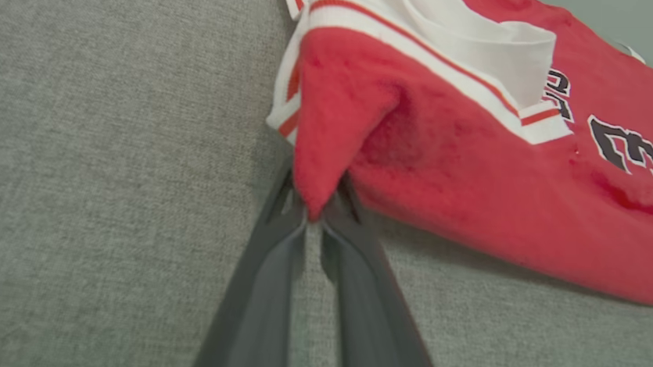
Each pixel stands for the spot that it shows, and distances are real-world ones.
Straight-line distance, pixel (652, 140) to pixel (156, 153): 0.33 meters.
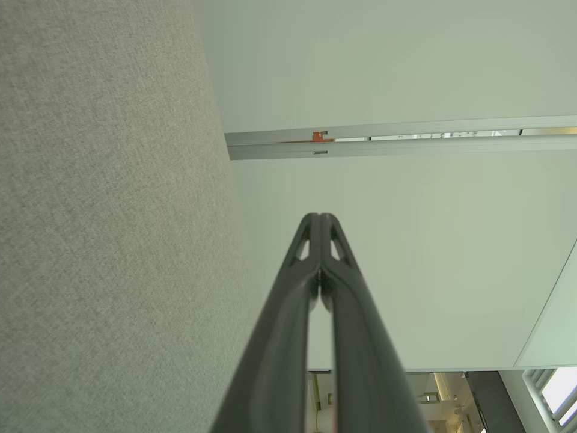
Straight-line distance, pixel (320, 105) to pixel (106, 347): 0.62 meters.
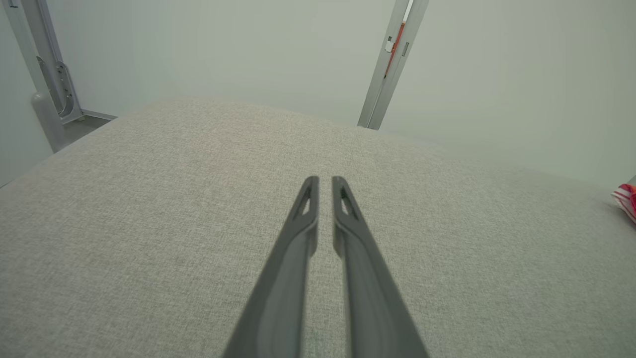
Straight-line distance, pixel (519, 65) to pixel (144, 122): 0.88 meters.
